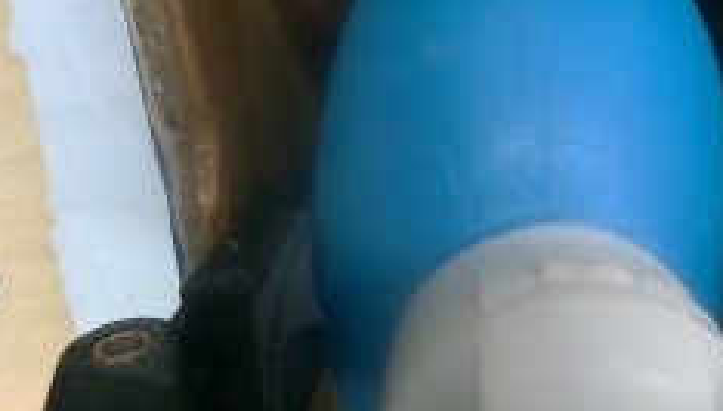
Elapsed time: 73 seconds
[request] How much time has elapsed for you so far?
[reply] 73 seconds
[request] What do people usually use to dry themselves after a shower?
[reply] A towel
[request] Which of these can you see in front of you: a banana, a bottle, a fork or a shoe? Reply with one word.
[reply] Bottle
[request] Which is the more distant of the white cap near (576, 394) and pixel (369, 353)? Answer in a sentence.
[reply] Pixel (369, 353) is deeper.
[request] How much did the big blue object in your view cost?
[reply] Can't tell from the photo
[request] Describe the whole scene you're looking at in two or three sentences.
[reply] A smooth blue object with a whitish cap-like part fills much of the right side of the view. To the left are a dark mechanical part with a round metal fitting and something brown and shiny. Behind them are a white strip and a light wood-coloured surface.
